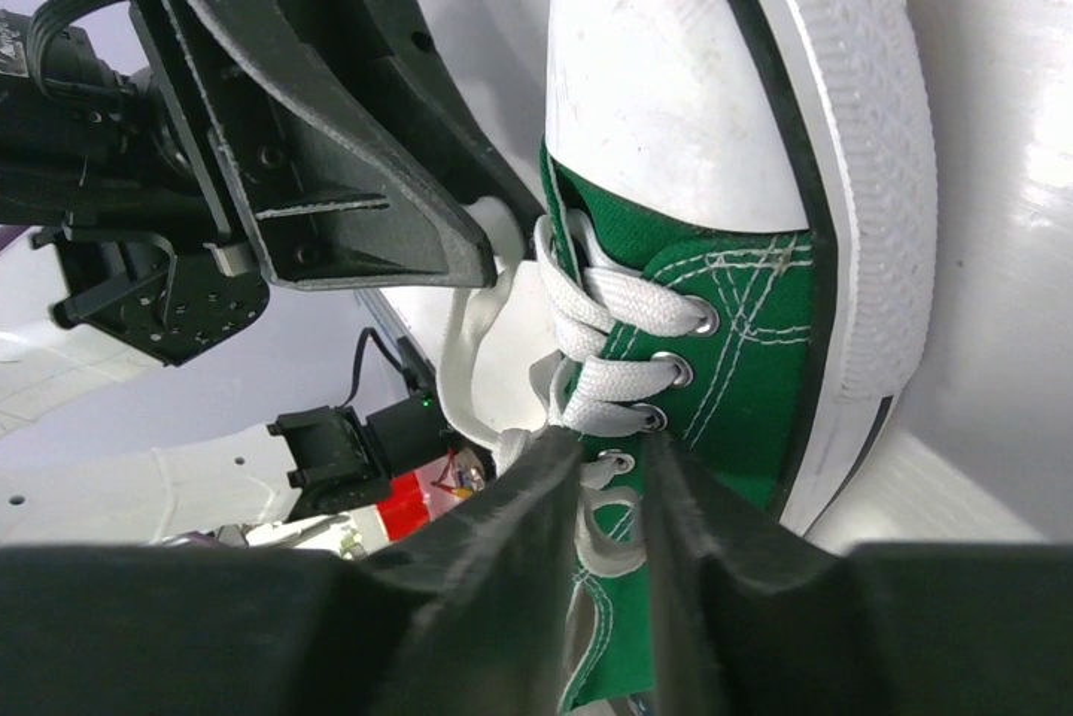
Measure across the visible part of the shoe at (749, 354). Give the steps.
Actual size ≈ 7.6 cm
Edge pixels: (564, 354), (920, 354)
Size in the image = 920 - 564 = 356 px
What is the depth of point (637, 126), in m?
0.113
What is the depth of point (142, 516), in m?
0.434
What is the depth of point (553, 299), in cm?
15.0
